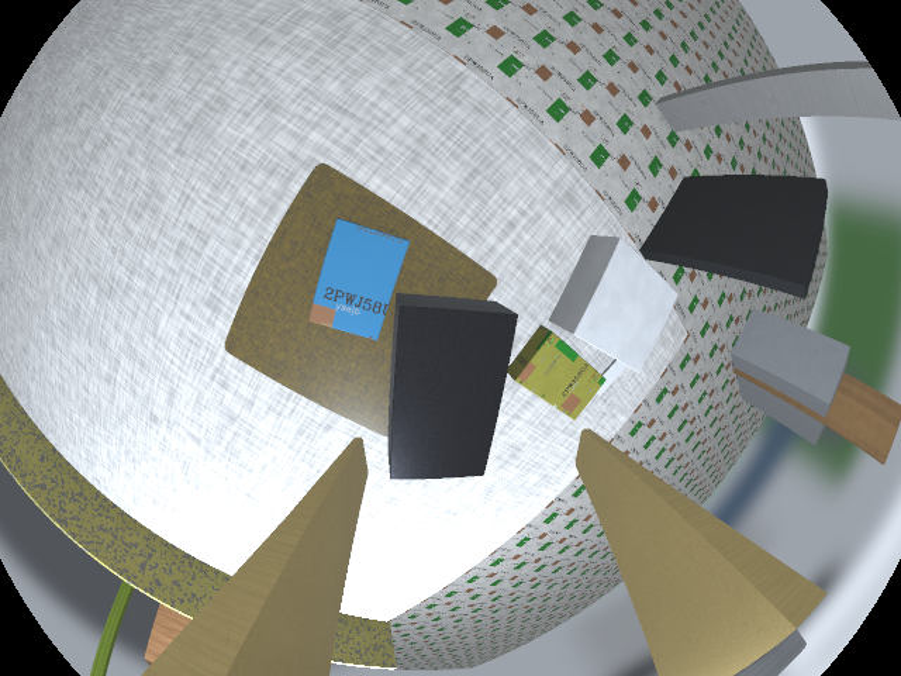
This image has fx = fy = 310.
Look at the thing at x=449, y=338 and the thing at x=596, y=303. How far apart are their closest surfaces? Roughly 8.3 cm
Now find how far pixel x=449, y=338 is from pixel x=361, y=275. Roughly 11.4 cm
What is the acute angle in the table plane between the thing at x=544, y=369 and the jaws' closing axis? Roughly 37 degrees
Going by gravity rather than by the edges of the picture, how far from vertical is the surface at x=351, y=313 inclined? Roughly 90 degrees
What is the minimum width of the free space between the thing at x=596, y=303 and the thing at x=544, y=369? Roughly 1.1 cm
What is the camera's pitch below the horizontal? Roughly 68 degrees
